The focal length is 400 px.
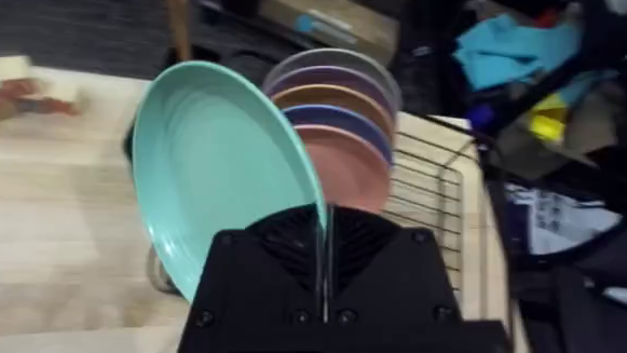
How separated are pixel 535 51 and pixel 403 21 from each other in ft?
2.325

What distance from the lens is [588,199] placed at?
2260 mm

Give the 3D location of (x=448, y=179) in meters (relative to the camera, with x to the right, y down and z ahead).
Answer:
(0.216, 0.005, 0.630)

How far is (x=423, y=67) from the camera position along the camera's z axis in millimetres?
2076

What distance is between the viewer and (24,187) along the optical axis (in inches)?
17.19

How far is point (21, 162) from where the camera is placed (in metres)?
0.447

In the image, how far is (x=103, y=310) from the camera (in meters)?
0.410

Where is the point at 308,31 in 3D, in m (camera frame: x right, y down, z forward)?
(-0.025, -0.685, 1.867)

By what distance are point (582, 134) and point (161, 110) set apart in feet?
7.052

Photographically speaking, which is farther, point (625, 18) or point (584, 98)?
point (584, 98)

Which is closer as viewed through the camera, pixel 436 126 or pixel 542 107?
pixel 436 126

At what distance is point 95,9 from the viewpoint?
5.443ft

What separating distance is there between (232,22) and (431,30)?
1.125 metres

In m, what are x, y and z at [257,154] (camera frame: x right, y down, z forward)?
(-0.031, -0.012, 0.221)

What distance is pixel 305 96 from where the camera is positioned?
41.3 cm

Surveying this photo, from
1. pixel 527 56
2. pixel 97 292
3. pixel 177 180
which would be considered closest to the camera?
pixel 177 180

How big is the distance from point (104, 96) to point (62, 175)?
0.118 m

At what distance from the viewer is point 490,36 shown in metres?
2.047

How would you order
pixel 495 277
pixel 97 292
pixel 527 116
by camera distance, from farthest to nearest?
pixel 527 116 → pixel 495 277 → pixel 97 292

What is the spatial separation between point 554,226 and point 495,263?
1.778m

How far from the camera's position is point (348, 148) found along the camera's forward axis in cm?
42.4

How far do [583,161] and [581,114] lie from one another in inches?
10.34

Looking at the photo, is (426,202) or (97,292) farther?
(426,202)
